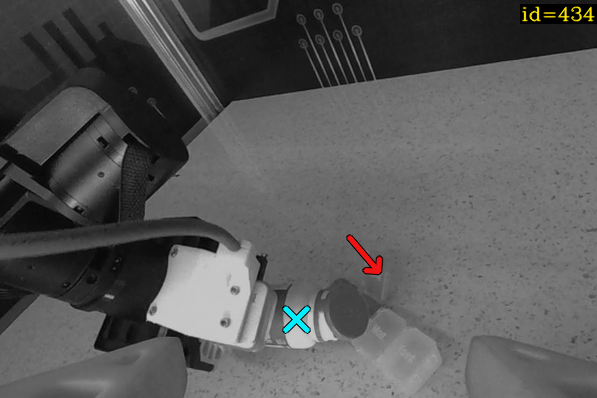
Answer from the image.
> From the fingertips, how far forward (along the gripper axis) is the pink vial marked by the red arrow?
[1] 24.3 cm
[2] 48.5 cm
[1] 24.3 cm
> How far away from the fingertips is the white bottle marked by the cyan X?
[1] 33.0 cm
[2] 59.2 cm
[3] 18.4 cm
[3] 18.4 cm
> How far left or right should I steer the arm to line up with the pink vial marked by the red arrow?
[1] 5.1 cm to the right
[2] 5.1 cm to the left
[1] 5.1 cm to the right
